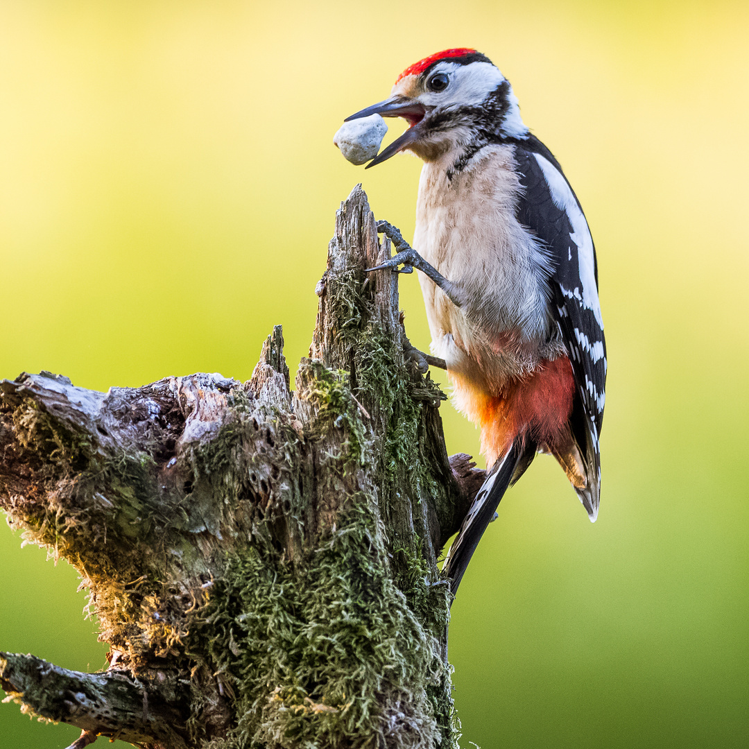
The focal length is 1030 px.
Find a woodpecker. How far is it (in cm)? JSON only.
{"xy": [500, 280], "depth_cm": 35.6}
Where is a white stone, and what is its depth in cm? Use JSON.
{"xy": [361, 139], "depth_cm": 34.0}
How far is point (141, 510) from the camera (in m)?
0.28
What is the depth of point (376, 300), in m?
0.32
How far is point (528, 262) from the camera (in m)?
0.36
